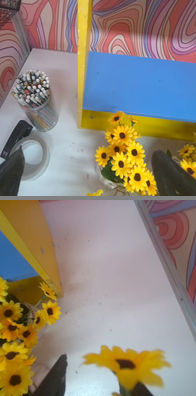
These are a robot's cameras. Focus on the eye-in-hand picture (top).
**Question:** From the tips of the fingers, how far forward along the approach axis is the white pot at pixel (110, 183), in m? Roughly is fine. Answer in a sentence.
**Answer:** Projected onto the approach axis, the distance from the fingertips to the white pot at pixel (110, 183) comes to 0.10 m.

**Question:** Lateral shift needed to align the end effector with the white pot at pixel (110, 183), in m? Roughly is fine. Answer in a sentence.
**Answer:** Relative to the jaws, the side-to-side position of the white pot at pixel (110, 183) is 0.05 m right.

